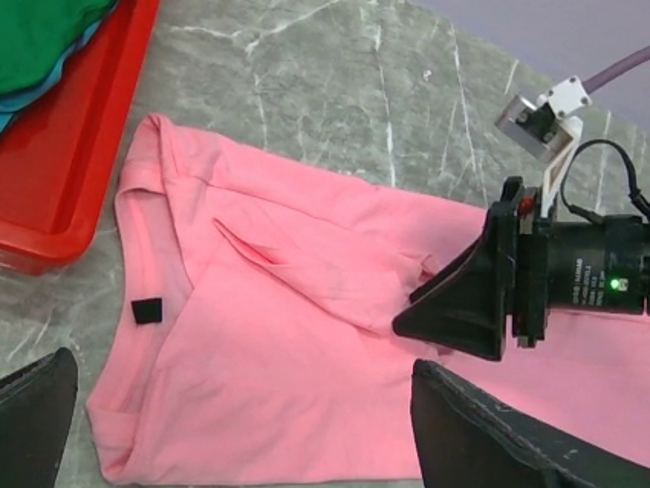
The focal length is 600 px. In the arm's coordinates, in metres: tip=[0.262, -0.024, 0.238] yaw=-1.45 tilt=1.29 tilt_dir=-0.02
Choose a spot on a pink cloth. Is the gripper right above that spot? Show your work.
Pink cloth: at (269, 378)
Going straight down, the gripper lands at: (80, 461)
Offset right in the image ≈ 0.113 m
Offset up in the image ≈ 0.061 m
Image right, in the arm's axes = (cos(yaw), sin(yaw)) = (cos(-1.45), sin(-1.45)) = (0.121, -0.993)
Image up, in the arm's axes = (-sin(yaw), cos(yaw)) = (0.993, 0.121)
Move = offset right * image right + offset up * image up = 0.113 * (0.121, -0.993) + 0.061 * (0.993, 0.121) = (0.074, -0.105) m
Target = tip + move = (0.262, -0.024) + (0.074, -0.105) = (0.336, -0.129) m
Distance to move = sqrt(0.074^2 + (-0.105)^2) = 0.128 m
Lined up (within 0.02 m)? 0.128 >= 0.02, so no
